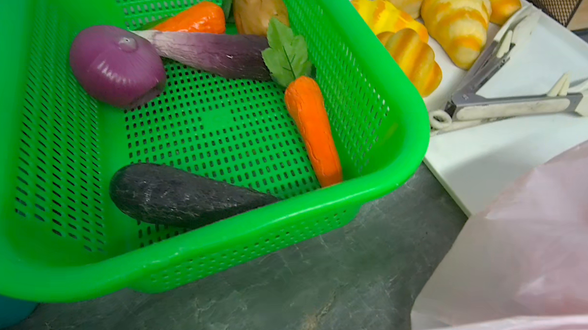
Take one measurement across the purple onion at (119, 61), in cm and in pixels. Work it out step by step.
Actual size ≈ 6.3 cm
Opposite edges: (105, 102), (130, 32)
Apparent size = √((130 − 105)² + (102 − 32)²) = 74 px
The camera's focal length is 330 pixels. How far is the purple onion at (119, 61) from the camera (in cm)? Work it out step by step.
Depth = focal length × actual size / apparent size = 330 × 6.3 / 74 = 28.1 cm
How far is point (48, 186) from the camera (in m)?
0.209
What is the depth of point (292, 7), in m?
0.357
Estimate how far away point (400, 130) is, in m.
0.217
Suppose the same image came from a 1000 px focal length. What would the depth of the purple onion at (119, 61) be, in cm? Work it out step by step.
Depth = focal length × actual size / apparent size = 1000 × 6.3 / 74 = 85.1 cm
